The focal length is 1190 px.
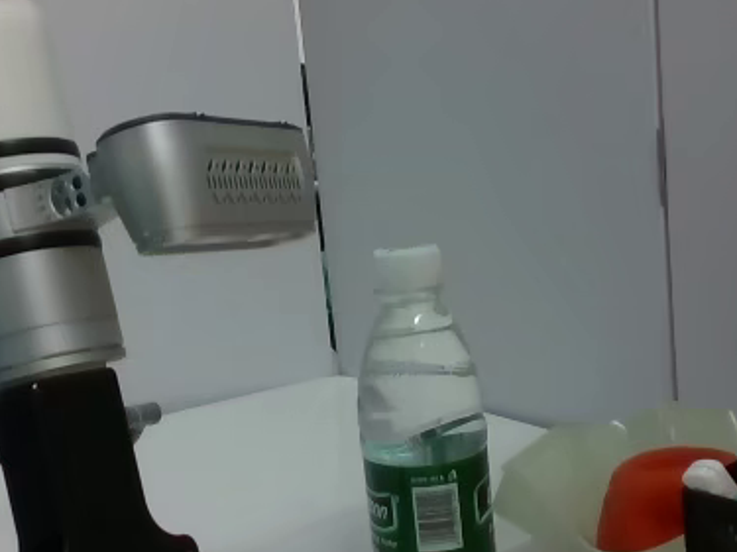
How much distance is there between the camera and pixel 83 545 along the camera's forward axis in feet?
1.336

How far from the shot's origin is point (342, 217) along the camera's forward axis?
1047 mm

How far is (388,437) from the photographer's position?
539 mm

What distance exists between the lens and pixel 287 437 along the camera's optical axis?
911 mm

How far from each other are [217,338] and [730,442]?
20.13 inches

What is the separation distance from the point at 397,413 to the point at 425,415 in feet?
0.041

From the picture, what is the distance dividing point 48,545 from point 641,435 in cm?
36.4

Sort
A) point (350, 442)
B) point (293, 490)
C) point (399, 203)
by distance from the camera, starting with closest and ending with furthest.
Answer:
point (293, 490), point (350, 442), point (399, 203)

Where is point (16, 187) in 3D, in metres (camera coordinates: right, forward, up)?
(-0.125, 0.423, 0.031)

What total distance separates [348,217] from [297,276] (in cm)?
7.7

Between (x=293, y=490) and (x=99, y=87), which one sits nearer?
(x=293, y=490)

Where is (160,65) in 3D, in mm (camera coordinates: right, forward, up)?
(-172, 992, 174)

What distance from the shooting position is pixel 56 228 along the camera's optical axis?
427mm

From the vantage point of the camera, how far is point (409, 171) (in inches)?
37.48

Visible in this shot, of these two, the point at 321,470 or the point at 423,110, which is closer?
the point at 321,470

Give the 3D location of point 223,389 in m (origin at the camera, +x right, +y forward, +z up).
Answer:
(-0.129, 1.048, -0.101)

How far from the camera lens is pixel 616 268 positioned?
2.564ft

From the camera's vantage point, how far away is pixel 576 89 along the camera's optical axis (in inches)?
30.91

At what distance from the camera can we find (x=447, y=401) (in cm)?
53.8

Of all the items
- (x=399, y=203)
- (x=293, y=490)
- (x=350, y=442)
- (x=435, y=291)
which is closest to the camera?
(x=435, y=291)

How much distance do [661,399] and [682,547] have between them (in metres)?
0.296

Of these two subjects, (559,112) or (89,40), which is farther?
(89,40)

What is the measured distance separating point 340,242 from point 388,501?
20.94 inches
